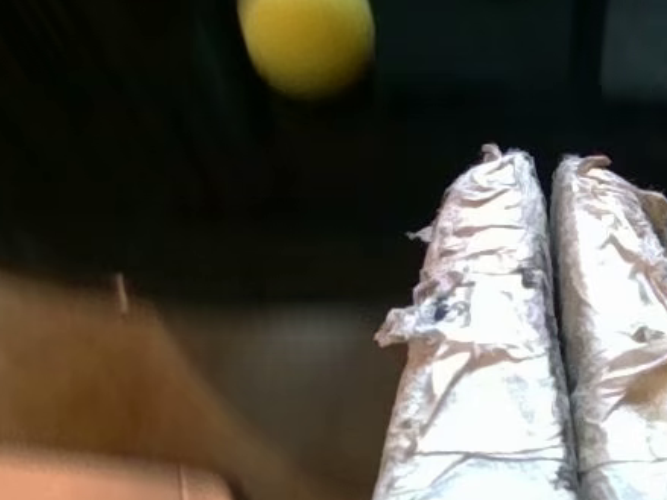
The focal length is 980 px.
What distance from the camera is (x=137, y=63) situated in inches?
22.34

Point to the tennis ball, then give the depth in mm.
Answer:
(304, 17), 492 mm

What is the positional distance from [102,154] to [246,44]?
101 mm

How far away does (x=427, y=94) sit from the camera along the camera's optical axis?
1.718ft

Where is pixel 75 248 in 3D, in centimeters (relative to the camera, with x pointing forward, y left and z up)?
(51.1, 12.8, 0.1)

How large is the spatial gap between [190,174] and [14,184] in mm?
94

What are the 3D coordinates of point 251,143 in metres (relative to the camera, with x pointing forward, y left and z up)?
(0.526, 0.042, 0.056)

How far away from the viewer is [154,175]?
52.6 cm

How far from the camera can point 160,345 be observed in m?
0.975

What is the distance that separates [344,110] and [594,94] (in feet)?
0.440

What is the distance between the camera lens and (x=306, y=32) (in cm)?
49.5

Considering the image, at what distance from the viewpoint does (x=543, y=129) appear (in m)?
0.499

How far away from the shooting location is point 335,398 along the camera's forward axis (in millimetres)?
914

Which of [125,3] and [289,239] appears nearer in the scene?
[289,239]

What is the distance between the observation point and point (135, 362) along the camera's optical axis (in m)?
0.973

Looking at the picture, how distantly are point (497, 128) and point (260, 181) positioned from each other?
0.126m
